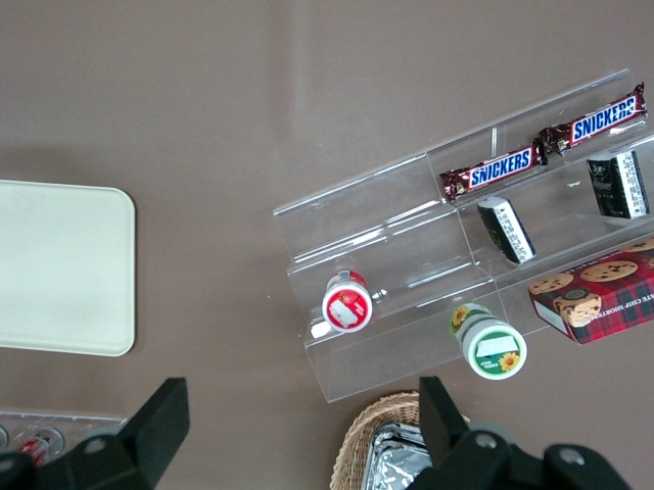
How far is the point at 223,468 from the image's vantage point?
644 mm

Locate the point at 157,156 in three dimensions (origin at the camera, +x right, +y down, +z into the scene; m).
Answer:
(-0.250, -0.122, 0.579)

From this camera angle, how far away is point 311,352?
592 mm

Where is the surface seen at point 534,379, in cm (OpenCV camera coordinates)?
(29.5, 20.1, 59.7)

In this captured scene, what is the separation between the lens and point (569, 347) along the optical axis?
23.04 inches

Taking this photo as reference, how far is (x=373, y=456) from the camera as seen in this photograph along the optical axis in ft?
1.799

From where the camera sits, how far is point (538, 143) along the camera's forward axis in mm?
491

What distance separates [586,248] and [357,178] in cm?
31.3

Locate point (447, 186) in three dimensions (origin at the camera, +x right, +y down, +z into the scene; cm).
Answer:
(14.0, -6.9, 49.9)

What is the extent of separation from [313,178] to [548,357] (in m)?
0.427

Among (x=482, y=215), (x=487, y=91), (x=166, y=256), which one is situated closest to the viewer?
(x=482, y=215)

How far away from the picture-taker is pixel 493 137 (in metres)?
0.552

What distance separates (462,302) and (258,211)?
30.4cm

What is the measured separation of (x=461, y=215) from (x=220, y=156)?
1.145ft

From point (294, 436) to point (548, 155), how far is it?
1.751ft

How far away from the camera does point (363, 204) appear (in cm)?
57.2

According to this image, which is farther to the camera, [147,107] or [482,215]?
[147,107]

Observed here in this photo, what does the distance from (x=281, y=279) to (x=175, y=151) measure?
9.30 inches

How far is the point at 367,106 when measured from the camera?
55.5 cm

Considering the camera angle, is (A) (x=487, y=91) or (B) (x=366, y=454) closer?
(A) (x=487, y=91)

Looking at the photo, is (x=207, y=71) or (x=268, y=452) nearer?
(x=207, y=71)

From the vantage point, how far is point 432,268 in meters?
0.581

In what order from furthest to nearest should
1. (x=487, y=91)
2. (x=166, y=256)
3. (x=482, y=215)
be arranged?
(x=166, y=256) > (x=487, y=91) > (x=482, y=215)
